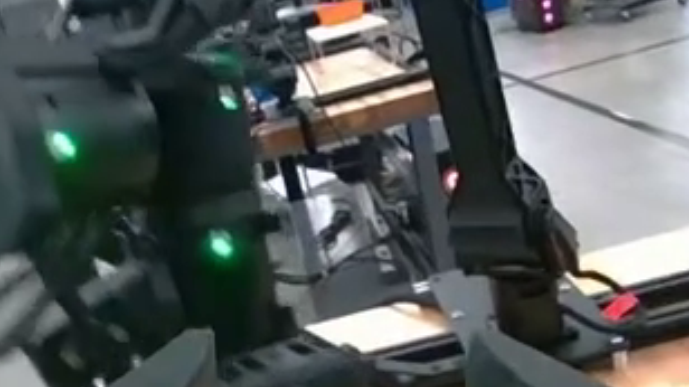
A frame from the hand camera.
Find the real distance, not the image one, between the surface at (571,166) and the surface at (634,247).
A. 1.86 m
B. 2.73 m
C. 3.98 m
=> B
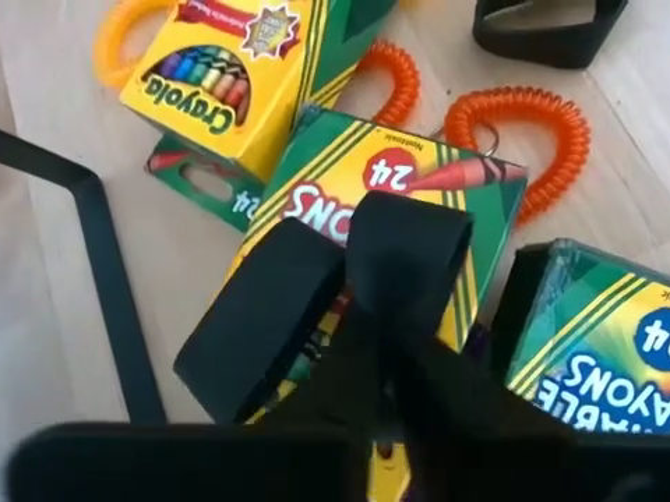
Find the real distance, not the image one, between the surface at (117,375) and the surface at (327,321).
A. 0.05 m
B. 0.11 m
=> B
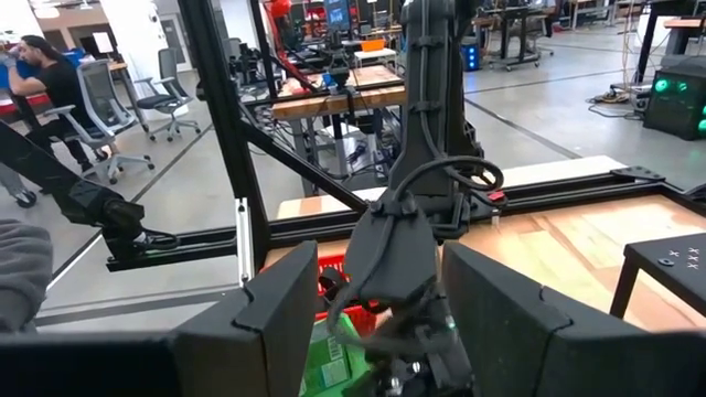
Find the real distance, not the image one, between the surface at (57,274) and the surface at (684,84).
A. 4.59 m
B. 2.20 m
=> A
